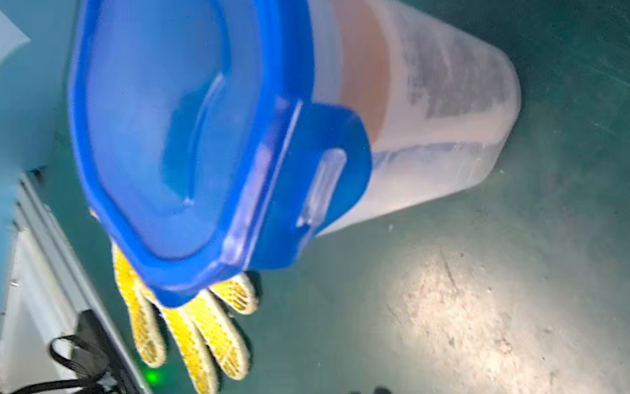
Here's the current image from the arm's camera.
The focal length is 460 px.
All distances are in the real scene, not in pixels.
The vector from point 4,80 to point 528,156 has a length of 56.0 centimeters.
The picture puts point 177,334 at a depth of 38.2 centimeters.
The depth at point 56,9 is 51.2 centimeters.
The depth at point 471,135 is 16.0 centimeters.
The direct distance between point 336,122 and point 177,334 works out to 33.1 centimeters.
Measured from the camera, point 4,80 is 52.9 centimeters away.
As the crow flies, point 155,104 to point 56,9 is 49.9 centimeters.
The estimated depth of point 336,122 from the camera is 9.2 centimeters.
